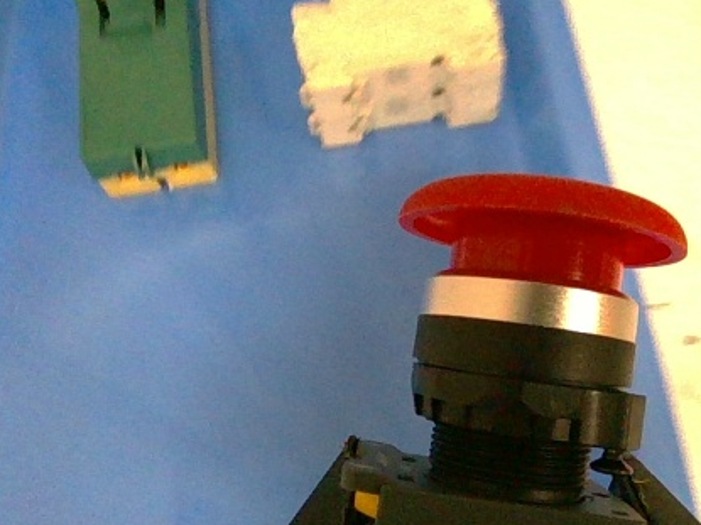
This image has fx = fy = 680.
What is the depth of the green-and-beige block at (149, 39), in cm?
25.1
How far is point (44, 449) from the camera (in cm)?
22.5
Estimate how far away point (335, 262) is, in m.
0.249
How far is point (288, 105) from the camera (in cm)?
27.4
